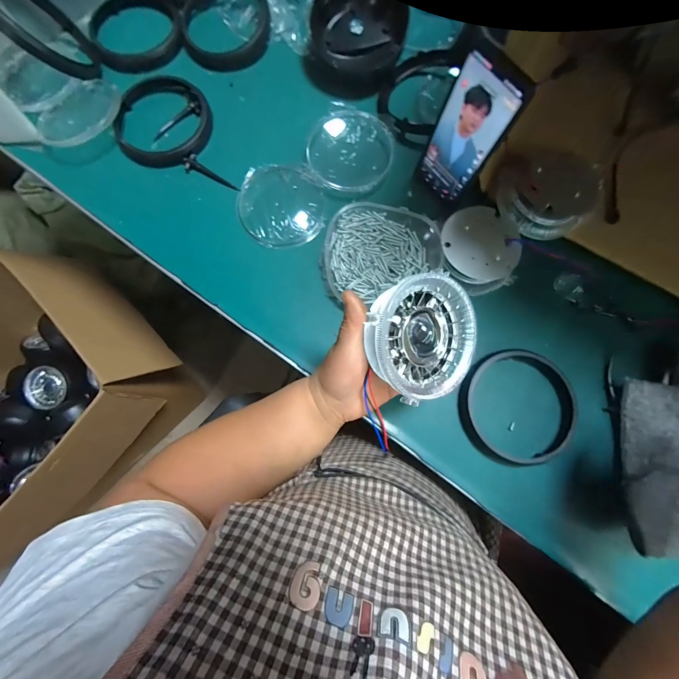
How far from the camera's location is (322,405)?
11.88 inches

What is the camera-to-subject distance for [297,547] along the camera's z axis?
0.231m

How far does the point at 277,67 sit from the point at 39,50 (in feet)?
1.009

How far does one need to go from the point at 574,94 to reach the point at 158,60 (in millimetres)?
625

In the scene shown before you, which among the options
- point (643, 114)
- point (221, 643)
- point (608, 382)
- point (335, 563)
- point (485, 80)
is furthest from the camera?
point (643, 114)

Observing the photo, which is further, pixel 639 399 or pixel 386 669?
pixel 639 399

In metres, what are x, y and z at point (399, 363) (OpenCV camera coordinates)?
(0.055, 0.022, 0.286)

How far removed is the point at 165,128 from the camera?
455mm

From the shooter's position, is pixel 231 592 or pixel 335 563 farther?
pixel 335 563

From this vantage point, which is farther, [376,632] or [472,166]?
[472,166]

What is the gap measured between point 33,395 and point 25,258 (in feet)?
1.194

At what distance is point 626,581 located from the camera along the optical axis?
0.328 meters

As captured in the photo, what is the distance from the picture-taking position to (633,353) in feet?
1.282

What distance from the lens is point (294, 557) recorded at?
8.87 inches

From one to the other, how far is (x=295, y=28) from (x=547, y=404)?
0.663 meters

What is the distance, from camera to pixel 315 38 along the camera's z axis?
460 millimetres

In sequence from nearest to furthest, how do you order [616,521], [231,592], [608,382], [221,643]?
[221,643], [231,592], [616,521], [608,382]

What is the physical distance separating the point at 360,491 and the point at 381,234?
0.315m

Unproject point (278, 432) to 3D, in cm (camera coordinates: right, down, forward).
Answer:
(-6.0, 9.1, 30.6)

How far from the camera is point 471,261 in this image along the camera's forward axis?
1.251 ft

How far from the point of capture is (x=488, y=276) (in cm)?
38.2

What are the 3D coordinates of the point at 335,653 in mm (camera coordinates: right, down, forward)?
(-2, 186, 185)

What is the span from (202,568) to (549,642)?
0.853 ft
